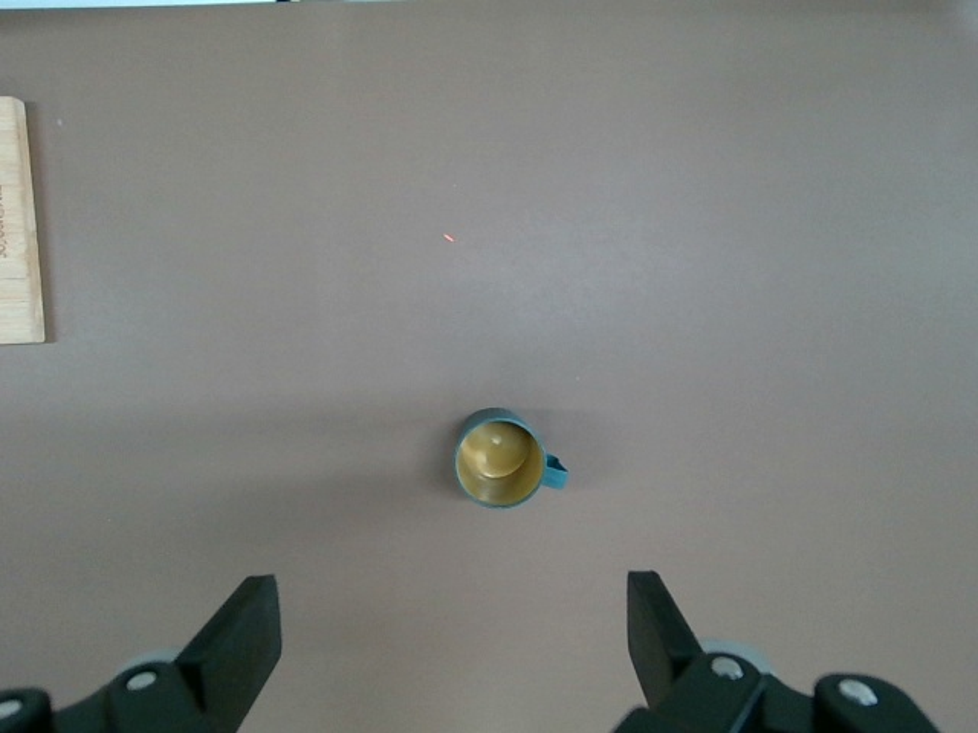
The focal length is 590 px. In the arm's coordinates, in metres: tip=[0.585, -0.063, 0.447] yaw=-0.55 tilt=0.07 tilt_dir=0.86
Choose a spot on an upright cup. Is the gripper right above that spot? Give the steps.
Upright cup: at (498, 460)
Going straight down, the gripper lands at: (473, 406)
Gap right in the image ~ 0.025 m
Gap up in the image ~ -0.056 m
Image right, in the arm's axes = (cos(yaw), sin(yaw)) = (cos(-0.55), sin(-0.55)) = (0.853, -0.523)
Image up, in the arm's axes = (-sin(yaw), cos(yaw)) = (0.523, 0.853)
Move = gap right * image right + gap up * image up = 0.025 * (0.853, -0.523) + (-0.056) * (0.523, 0.853) = (-0.008, -0.061) m
New position = tip + move = (0.585, -0.063) + (-0.008, -0.061) = (0.577, -0.124) m
Length of the move = sqrt((-0.008)**2 + (-0.061)**2) = 0.062 m
Lined up (within 0.02 m)? 0.062 >= 0.02, so no
